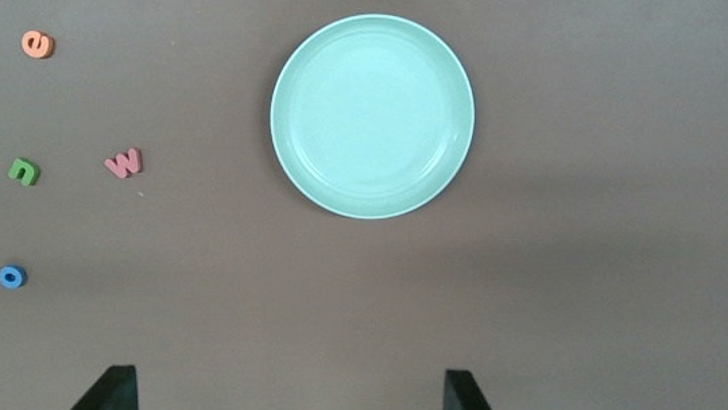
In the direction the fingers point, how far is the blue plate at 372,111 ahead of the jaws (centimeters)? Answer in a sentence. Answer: The blue plate at 372,111 lies ahead of the gripper tips, along the gripper axis, by 37 centimeters.
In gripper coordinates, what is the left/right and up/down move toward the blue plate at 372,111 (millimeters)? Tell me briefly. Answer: Go 58 millimeters to the right and 97 millimeters up.
